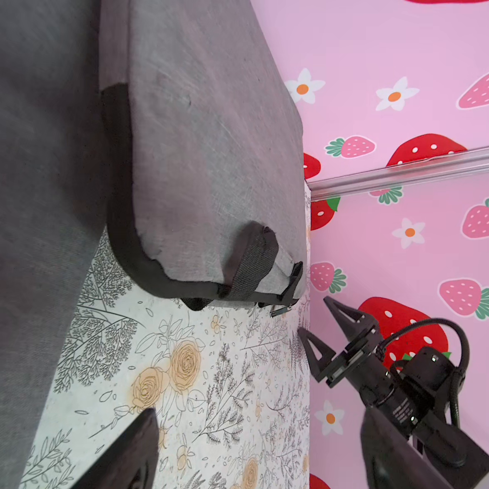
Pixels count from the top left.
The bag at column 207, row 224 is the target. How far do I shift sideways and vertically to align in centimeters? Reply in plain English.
The offset is 3.4cm to the left and 2.8cm up.
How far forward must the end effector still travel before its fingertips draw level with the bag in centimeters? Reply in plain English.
9.9cm from the fingertips.
